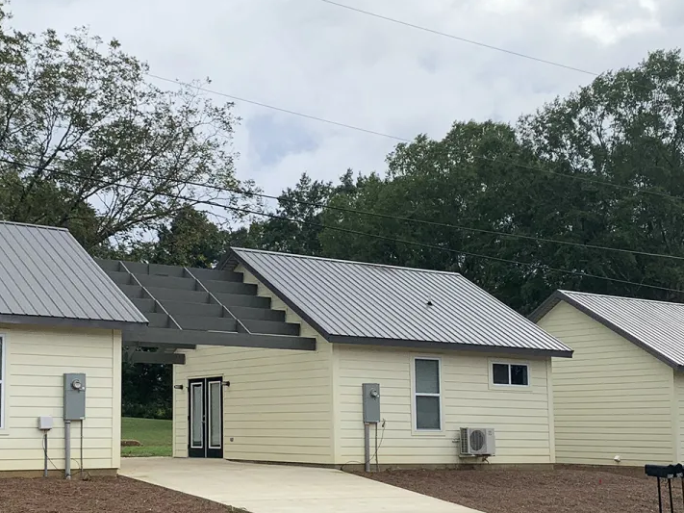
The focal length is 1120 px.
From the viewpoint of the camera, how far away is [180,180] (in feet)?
123

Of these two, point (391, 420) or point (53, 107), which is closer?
point (391, 420)

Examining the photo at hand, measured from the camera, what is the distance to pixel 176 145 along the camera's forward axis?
37589 mm

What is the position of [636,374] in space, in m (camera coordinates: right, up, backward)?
(7.11, -2.87, -27.08)

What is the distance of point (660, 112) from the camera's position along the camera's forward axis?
5117 centimetres

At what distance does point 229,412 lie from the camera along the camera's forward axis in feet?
78.7

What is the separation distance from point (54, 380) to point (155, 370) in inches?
1453

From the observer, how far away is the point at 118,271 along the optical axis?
71.3 feet

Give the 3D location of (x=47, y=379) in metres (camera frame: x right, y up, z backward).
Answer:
(-4.55, -1.91, -17.17)

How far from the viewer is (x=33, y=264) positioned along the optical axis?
19.0 metres

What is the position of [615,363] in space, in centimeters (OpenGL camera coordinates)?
(674, -264, -2765)

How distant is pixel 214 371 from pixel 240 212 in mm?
13724

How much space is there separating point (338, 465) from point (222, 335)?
339 centimetres

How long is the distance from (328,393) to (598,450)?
9.69 m

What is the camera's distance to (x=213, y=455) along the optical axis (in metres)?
24.7

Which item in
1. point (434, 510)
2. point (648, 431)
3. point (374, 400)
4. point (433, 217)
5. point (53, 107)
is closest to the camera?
point (434, 510)

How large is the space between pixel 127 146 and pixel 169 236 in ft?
10.8

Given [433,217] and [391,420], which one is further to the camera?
[433,217]

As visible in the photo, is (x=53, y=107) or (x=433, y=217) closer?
(x=53, y=107)

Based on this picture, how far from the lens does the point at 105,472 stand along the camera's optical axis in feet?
57.4

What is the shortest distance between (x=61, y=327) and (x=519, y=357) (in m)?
10.3

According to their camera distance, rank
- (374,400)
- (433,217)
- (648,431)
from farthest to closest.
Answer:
(433,217) → (648,431) → (374,400)

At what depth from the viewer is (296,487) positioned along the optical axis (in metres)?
17.6
